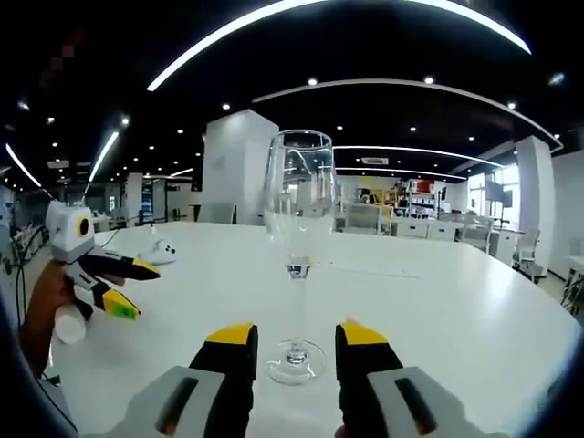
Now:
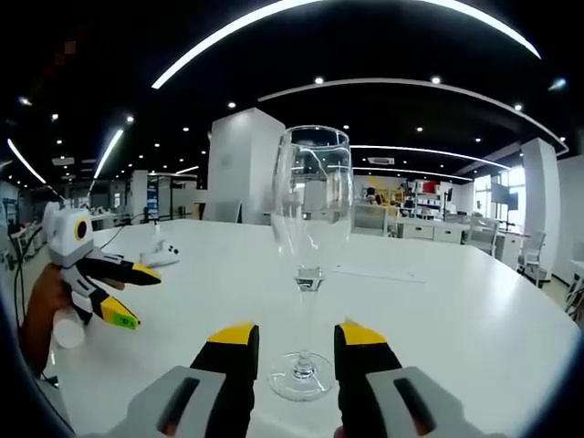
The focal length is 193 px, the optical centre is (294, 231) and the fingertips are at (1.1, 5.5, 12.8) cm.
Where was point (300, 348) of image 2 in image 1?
[293, 336]
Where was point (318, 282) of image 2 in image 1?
[306, 268]
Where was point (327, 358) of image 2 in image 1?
[319, 346]
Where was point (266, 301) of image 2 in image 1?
[262, 296]
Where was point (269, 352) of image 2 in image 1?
[264, 341]
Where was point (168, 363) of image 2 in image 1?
[168, 354]
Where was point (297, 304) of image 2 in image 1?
[289, 293]
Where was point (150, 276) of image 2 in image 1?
[149, 270]
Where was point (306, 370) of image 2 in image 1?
[298, 356]
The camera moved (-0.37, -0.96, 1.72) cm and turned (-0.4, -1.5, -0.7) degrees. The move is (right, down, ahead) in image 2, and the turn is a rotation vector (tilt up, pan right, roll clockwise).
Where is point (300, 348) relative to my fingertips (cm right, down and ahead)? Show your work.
Match in image 1: (293, 336)
Lens distortion: too large to triangulate
Depth ≈ 21.8 cm
Right of the camera ≈ 0.8 cm
Down from the camera ≈ 15.0 cm
Offset = (right, down, depth) - fingertips = (0.8, 15.0, 21.8) - (1.1, 5.5, 12.8) = (-0.3, 9.5, 9.0) cm
If I closed now, would that point be between the fingertips? no
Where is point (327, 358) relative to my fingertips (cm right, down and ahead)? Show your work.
Match in image 1: (319, 346)
Lens distortion: too large to triangulate
Depth ≈ 19.8 cm
Right of the camera ≈ 4.0 cm
Down from the camera ≈ 15.5 cm
Offset = (right, down, depth) - fingertips = (4.0, 15.5, 19.8) - (1.1, 5.5, 12.8) = (2.9, 10.0, 7.0) cm
If I closed now, would that point be between the fingertips? no
